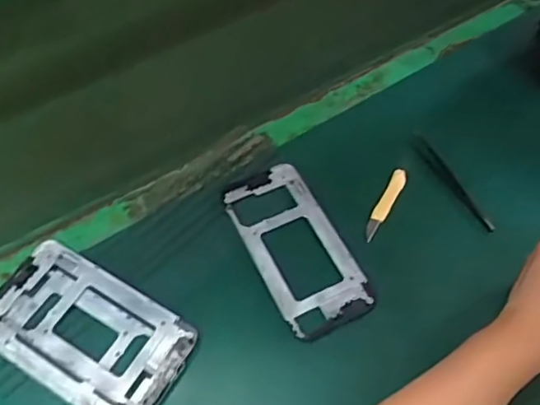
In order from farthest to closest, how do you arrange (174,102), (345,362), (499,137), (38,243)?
(174,102) → (499,137) → (38,243) → (345,362)

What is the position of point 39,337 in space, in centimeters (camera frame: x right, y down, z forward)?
(-17.8, 10.4, 43.7)

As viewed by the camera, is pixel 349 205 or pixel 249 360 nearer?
pixel 249 360

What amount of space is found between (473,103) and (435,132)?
0.08 m

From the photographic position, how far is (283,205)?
0.51 metres

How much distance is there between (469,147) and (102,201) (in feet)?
1.17

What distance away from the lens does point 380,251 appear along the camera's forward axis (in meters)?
0.49

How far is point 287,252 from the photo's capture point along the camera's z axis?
48.2 cm

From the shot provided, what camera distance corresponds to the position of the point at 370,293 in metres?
0.46

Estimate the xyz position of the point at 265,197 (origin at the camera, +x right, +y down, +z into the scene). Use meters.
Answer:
(-0.004, -0.005, 0.514)

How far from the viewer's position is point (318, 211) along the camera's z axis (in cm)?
50.4

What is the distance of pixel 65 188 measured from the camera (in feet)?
1.76

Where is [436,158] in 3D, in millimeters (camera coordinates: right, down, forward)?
(159, -42, 540)

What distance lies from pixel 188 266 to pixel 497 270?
0.26 meters

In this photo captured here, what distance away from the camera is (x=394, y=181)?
1.724ft

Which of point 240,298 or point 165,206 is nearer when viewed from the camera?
point 240,298

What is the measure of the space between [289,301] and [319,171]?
0.14 m

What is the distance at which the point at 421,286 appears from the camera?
46.7cm

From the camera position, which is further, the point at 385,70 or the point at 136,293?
the point at 385,70

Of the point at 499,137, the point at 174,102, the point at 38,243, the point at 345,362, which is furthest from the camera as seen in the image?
the point at 174,102

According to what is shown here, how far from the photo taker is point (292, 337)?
442 millimetres

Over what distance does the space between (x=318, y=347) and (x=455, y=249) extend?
0.15m

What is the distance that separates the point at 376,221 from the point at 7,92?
0.41m
